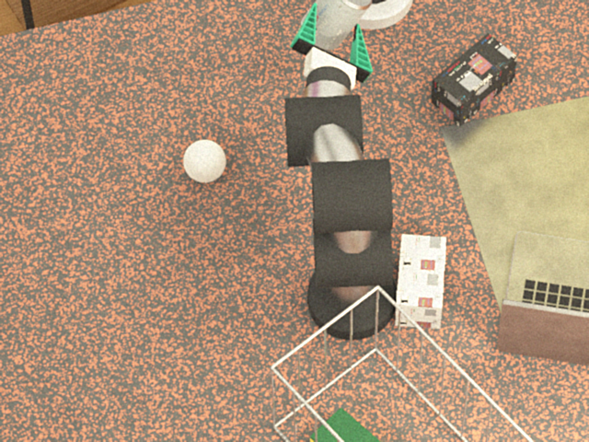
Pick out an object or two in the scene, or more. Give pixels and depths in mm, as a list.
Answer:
- ball [204,161]: 3926 mm

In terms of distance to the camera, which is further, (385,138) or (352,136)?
(385,138)

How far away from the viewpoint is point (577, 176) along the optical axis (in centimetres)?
397.5

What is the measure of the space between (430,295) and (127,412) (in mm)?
500

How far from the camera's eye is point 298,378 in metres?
3.68

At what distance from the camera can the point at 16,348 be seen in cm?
383.2

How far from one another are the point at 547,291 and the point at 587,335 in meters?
0.19

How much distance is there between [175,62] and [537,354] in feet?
2.63

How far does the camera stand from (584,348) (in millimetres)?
3734

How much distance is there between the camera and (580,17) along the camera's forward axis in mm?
4135

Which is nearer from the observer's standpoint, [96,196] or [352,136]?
[352,136]

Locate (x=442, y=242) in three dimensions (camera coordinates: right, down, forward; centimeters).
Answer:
(23.1, 3.4, 383.6)

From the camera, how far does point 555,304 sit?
384.3 centimetres

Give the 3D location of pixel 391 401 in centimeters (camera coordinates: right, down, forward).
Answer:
(14.9, 27.7, 377.7)

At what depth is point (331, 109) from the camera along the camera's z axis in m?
3.72

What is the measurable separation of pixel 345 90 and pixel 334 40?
0.19m

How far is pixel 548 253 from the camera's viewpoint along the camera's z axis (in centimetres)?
389.0
